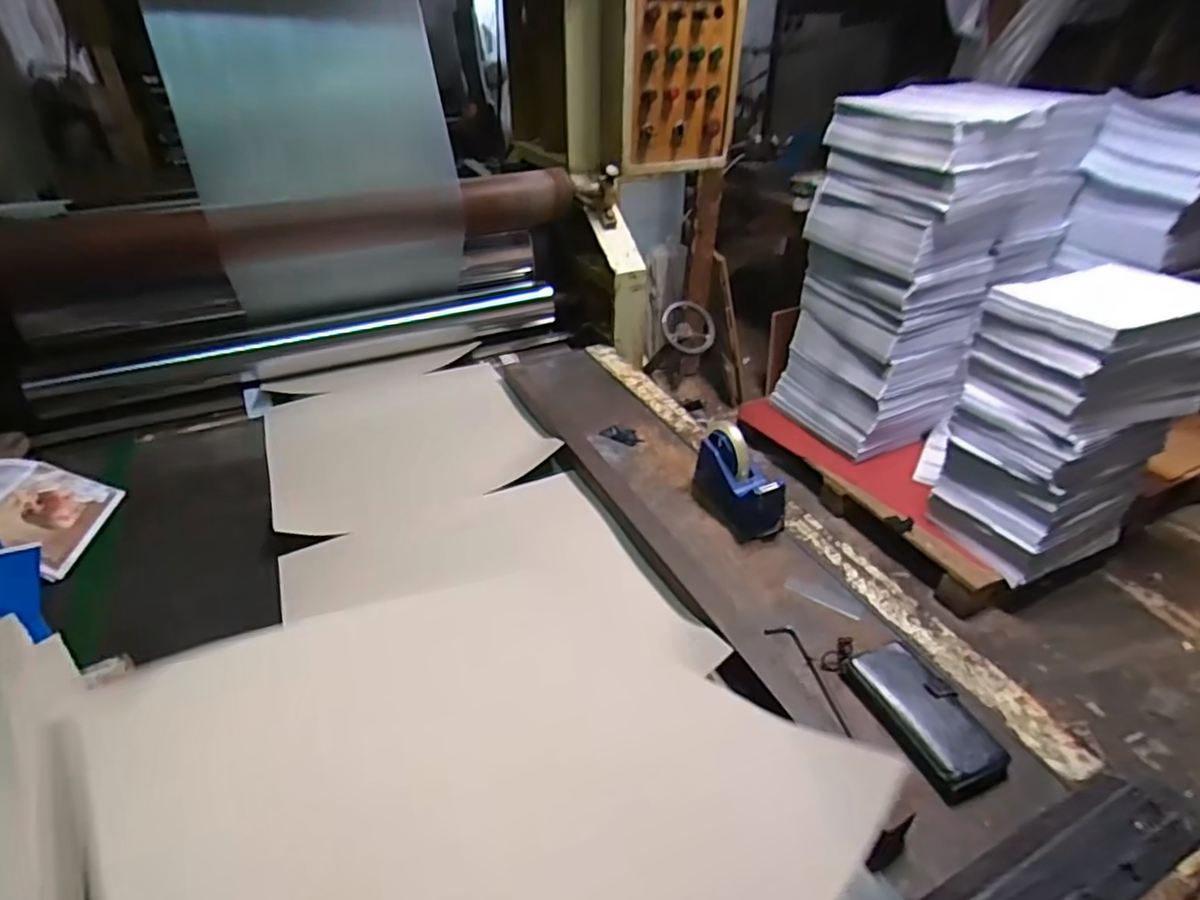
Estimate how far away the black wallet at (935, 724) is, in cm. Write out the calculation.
Endpoints: (866, 650), (985, 790)
Real size: about 19.0 cm
Apparent size = sqrt((985 - 866)^2 + (790 - 650)^2) = 184 px
Focal length: about 620 px
Depth = focal length * real size / apparent size = 620 * 19.0 / 184 = 64.0 cm
